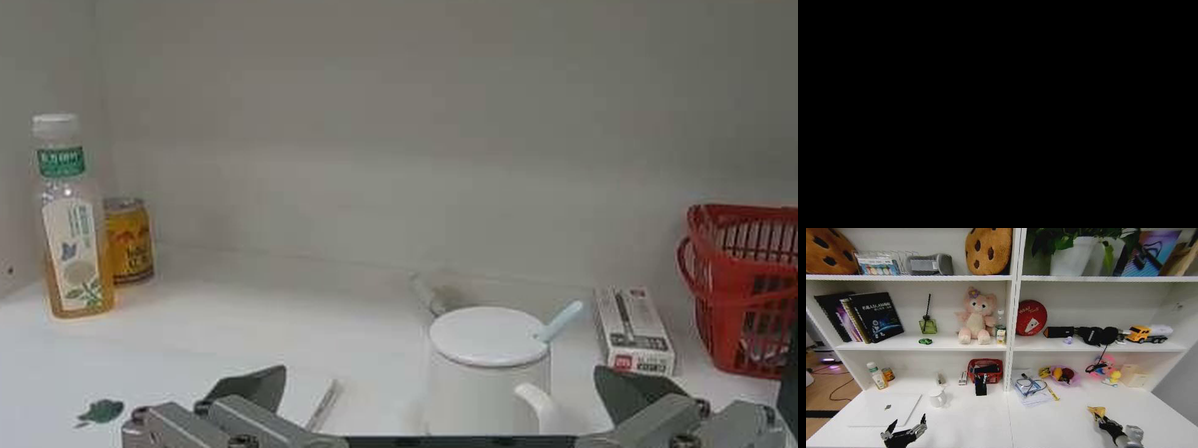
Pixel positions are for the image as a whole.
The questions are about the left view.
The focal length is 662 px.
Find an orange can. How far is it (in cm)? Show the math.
Position in the image: (128, 240)
Edges: (125, 199), (133, 282)
Apparent size = sqrt((133 - 125)^2 + (282 - 199)^2) = 83 px
Physical size: about 9.5 cm
Distance = focal length * physical size / apparent size = 662 * 9.5 / 83 = 75.8 cm
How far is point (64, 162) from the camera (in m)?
0.633
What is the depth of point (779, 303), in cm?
54.0
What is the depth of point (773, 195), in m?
0.683
